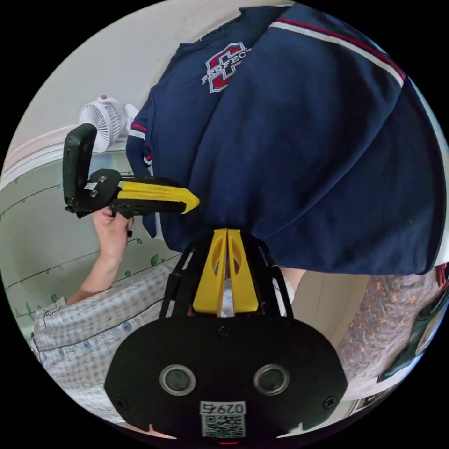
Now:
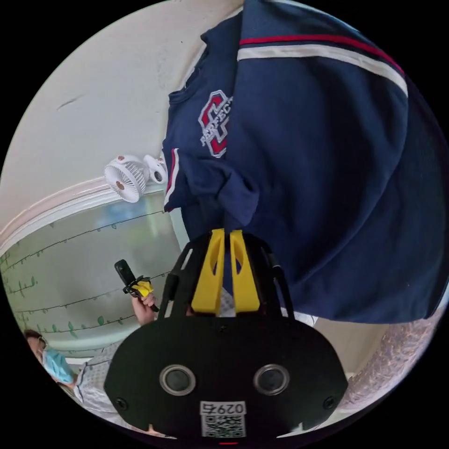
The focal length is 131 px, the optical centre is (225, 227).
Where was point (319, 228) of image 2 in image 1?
[332, 149]
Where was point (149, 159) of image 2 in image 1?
[131, 108]
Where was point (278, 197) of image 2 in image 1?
[289, 118]
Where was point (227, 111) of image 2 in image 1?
[242, 56]
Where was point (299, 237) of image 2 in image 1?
[310, 159]
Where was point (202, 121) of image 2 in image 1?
[209, 64]
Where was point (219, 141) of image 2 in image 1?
[223, 78]
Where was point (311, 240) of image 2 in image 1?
[324, 163]
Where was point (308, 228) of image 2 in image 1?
[321, 149]
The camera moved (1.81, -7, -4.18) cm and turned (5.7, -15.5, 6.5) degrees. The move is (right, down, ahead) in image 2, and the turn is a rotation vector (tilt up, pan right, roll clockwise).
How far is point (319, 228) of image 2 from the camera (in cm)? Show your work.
Same point in image 1: (332, 149)
Lens distortion: too large to triangulate
Depth by eye ≈ 9.9 cm
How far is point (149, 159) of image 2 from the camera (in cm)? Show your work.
Same point in image 1: (131, 108)
Lens distortion: too large to triangulate
Depth by eye ≈ 39.0 cm
